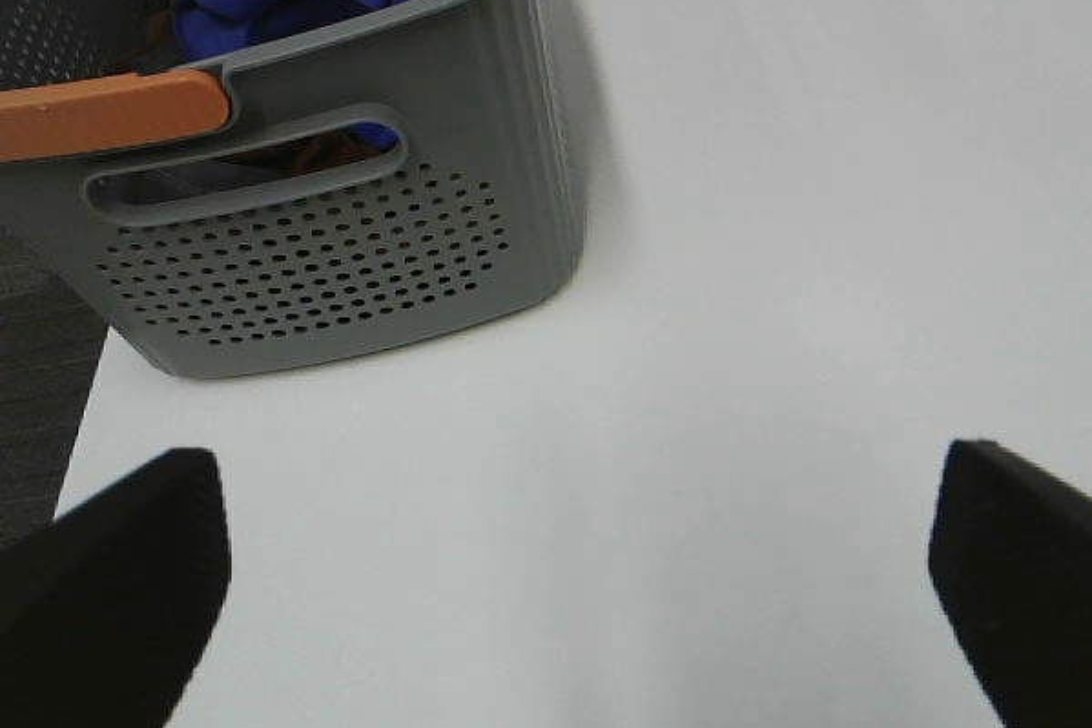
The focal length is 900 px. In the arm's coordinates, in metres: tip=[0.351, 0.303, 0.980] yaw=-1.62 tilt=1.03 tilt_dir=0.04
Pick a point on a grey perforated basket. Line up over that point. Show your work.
Grey perforated basket: pixel (347, 258)
Spot straight below the gripper: below the image
Error right in the image ≈ -0.123 m
Error up in the image ≈ 0.194 m
Image right, in the arm's axes = (cos(yaw), sin(yaw)) = (cos(-1.62), sin(-1.62)) = (-0.049, -0.999)
Image up, in the arm's axes = (-sin(yaw), cos(yaw)) = (0.999, -0.049)
Move = error right × image right + error up × image up = -0.123 × (-0.049, -0.999) + 0.194 × (0.999, -0.049) = (0.200, 0.113) m
New position = tip + move = (0.351, 0.303) + (0.200, 0.113) = (0.551, 0.416) m
Length of the move = √(0.200² + 0.113²) = 0.230 m
Already lined up (within 0.02 m)? 0.230 ≥ 0.02, so no
